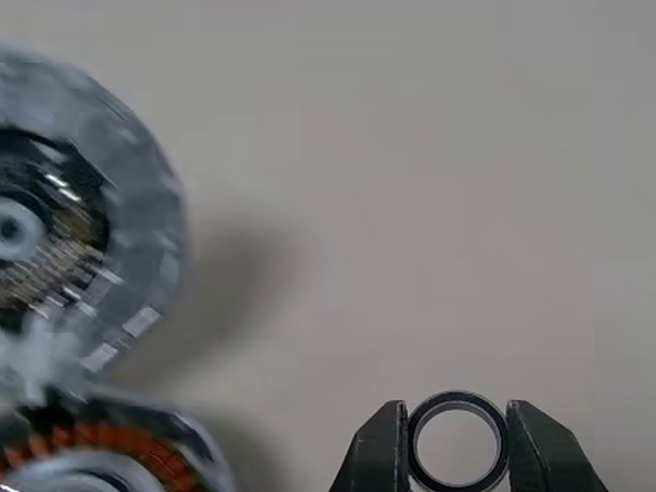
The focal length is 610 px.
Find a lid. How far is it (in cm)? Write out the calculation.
Pixel: (48, 224)
Edges: (45, 60), (45, 388)
Size in the image = 388 - 60 = 328 px
Real size ≈ 7.8 cm
Depth = focal length * real size / size in the image = 610 * 7.8 / 328 = 14.5 cm
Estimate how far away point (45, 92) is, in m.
0.142
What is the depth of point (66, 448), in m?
0.143
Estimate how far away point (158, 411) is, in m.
0.152
